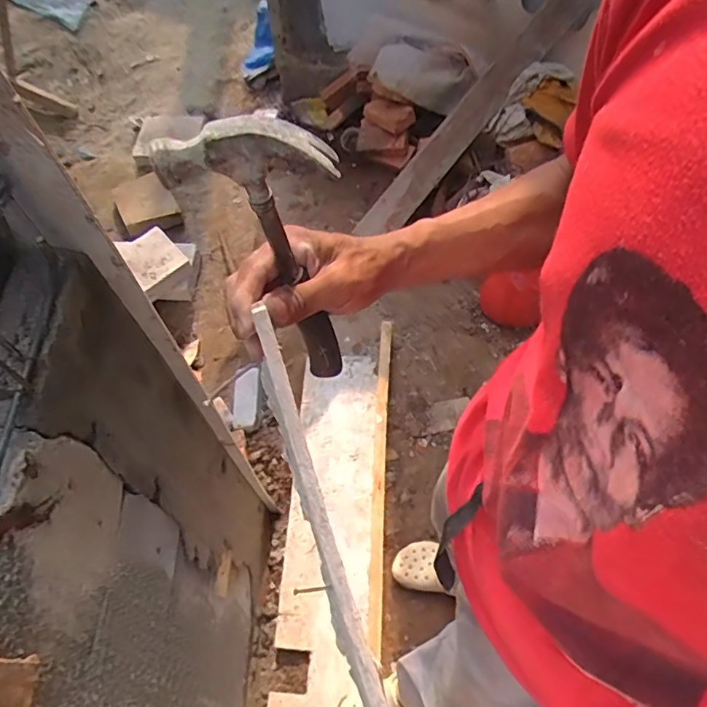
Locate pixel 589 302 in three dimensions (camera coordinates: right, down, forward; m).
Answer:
(0.111, -0.024, 0.247)

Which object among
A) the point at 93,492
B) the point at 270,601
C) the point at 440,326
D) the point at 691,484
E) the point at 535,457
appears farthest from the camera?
the point at 440,326

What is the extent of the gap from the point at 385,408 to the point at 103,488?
98.8 centimetres

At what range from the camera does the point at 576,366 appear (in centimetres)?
27.1

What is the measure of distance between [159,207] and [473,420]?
1901 millimetres

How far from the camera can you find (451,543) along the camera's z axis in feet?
1.547

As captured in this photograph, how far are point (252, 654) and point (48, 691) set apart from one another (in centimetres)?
85.3

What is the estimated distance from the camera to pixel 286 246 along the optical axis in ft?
1.177

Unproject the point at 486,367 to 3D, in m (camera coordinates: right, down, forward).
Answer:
(0.400, 0.043, 1.581)

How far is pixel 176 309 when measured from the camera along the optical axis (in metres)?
1.713

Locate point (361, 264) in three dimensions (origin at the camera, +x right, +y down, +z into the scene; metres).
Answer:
(0.006, -0.065, 0.387)

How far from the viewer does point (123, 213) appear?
178.5 centimetres

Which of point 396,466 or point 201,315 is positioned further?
point 201,315

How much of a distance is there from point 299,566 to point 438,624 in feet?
1.128

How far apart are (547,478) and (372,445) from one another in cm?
110.0

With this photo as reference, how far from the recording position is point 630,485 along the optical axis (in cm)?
23.3

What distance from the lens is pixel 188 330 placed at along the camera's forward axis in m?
1.693

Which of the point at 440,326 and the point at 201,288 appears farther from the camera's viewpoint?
the point at 201,288

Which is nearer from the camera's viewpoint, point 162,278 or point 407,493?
point 407,493

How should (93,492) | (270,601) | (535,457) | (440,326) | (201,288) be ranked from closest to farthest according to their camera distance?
(535,457) → (93,492) → (270,601) → (440,326) → (201,288)

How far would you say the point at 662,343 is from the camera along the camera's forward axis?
0.206m

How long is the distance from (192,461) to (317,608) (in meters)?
0.643

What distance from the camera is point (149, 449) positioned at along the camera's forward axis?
2.019 ft
